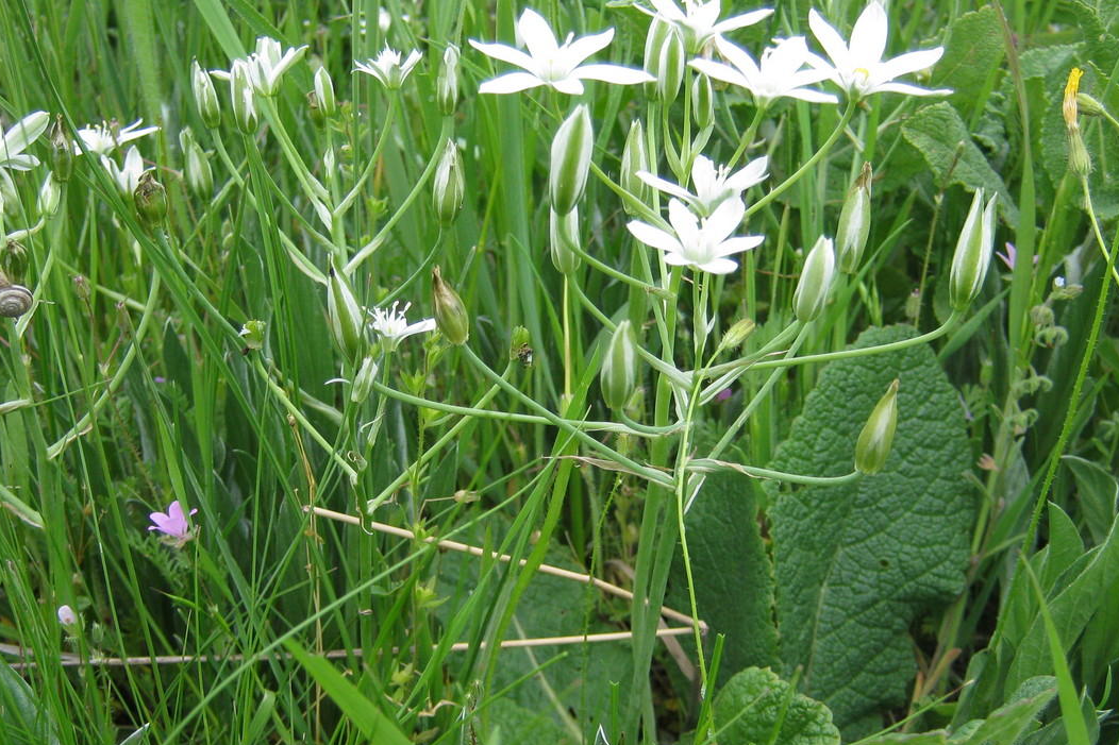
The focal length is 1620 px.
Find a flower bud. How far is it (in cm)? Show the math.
Position in the image: (972, 252)
Opposite edges: (957, 309), (983, 190)
Apparent size = √((983 - 957)² + (309 - 190)²) = 122 px
Actual size ≈ 2.2 cm
Depth = focal length · actual size / apparent size = 1620 · 2.2 / 122 = 29.2 cm
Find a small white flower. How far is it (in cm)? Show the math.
Position in the image: (552, 60)
Opposite edges: (469, 41), (652, 77)
Apparent size = √((652 - 469)² + (77 - 41)²) = 187 px
Actual size ≈ 3.4 cm
Depth = focal length · actual size / apparent size = 1620 · 3.4 / 187 = 29.5 cm
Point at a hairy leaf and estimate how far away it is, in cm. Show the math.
Position in the image: (868, 530)
Opposite edges: (848, 739), (901, 327)
Apparent size = √((901 - 848)² + (739 - 327)²) = 415 px
Actual size ≈ 9.8 cm
Depth = focal length · actual size / apparent size = 1620 · 9.8 / 415 = 38.3 cm
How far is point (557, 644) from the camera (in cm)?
38.8
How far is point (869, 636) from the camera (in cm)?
37.6
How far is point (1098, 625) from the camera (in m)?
0.336
